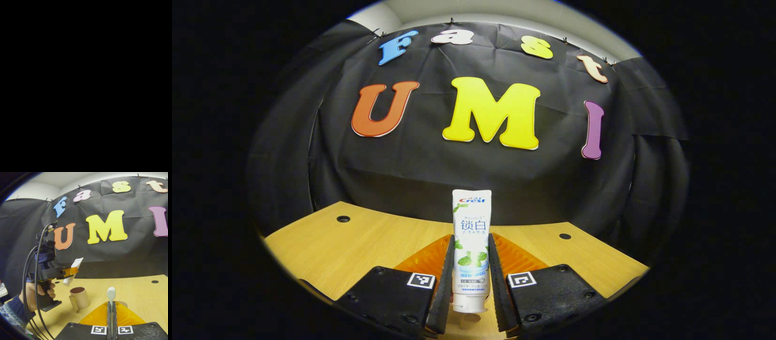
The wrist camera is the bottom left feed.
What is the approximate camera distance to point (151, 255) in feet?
1.737

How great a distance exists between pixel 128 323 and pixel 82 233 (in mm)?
863

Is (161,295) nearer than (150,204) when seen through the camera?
Yes

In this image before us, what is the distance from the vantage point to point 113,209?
68.6cm

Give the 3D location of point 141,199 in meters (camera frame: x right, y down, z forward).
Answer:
(0.451, -0.620, 0.531)

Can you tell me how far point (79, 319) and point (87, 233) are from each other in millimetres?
771

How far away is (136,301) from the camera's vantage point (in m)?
0.293

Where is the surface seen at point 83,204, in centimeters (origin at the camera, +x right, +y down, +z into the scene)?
(-6.3, -67.1, 87.4)

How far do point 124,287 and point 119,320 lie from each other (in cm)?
48.6

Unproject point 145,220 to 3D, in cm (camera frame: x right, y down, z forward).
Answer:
(45.2, -34.7, 52.6)

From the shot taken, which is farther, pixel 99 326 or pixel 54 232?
pixel 54 232

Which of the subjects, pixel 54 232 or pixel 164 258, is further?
pixel 54 232

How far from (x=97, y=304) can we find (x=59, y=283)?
530mm

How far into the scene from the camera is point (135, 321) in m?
0.058

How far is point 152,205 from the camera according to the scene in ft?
1.549

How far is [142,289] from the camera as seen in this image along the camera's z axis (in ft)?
1.258

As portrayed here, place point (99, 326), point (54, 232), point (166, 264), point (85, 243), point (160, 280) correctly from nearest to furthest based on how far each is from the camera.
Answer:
point (99, 326) → point (160, 280) → point (166, 264) → point (85, 243) → point (54, 232)

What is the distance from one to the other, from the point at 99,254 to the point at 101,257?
0.035m

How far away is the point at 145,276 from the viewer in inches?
22.51

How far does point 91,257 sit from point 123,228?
0.390 m

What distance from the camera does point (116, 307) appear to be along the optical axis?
0.348ft

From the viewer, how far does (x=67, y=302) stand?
1.355ft

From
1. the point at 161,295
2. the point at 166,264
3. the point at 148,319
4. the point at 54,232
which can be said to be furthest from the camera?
the point at 54,232
